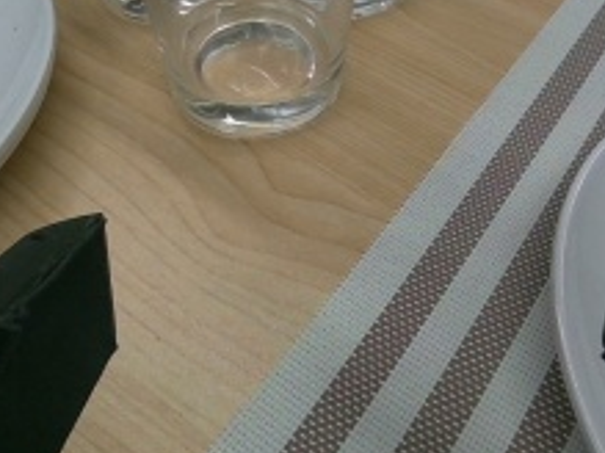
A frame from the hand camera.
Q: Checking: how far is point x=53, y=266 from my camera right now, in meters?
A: The depth is 0.079 meters.
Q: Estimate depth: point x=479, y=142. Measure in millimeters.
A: That's 207 millimeters.
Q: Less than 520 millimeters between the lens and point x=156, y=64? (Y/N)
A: Y
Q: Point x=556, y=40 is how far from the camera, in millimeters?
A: Close to 237 millimeters.
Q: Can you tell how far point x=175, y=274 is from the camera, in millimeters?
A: Its depth is about 179 millimeters.
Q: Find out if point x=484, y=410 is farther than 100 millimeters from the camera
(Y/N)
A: Y
